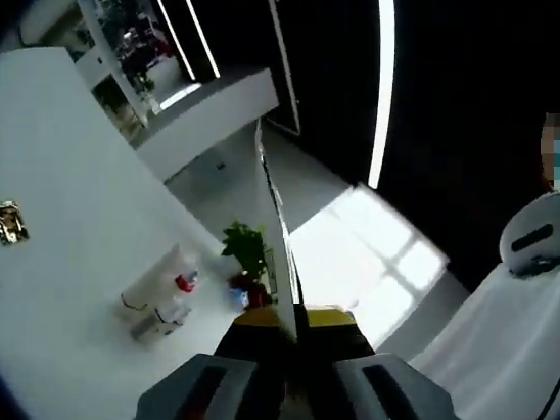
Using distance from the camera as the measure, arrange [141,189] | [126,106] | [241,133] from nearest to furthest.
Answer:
[141,189] → [126,106] → [241,133]

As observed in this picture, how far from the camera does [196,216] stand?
302.3 centimetres

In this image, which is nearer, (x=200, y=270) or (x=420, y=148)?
(x=200, y=270)

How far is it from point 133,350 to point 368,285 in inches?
94.31

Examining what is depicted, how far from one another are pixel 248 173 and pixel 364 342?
3.311 m

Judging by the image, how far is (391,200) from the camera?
2675mm

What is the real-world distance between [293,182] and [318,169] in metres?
0.434

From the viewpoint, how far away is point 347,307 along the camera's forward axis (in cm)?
210.7

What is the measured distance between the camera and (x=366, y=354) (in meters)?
0.061

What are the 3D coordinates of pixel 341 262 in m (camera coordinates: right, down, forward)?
(0.716, 0.606, 2.398)

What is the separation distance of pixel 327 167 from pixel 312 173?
0.263 m

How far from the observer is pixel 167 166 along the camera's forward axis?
2.675 m

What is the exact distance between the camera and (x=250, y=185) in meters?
3.159

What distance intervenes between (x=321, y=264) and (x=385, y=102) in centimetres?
185.7

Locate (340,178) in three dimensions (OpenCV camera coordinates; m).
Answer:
(0.874, -0.458, 3.019)

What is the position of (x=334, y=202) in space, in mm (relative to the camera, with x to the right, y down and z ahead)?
(729, -96, 2829)

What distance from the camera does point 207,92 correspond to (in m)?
2.480

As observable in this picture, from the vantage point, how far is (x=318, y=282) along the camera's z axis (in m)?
2.327

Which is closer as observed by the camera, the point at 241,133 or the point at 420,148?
the point at 420,148

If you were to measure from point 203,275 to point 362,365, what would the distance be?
0.885 m

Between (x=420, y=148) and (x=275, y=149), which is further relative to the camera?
(x=275, y=149)

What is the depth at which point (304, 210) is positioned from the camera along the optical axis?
9.347ft

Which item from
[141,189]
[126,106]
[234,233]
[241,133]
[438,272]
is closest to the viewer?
[141,189]
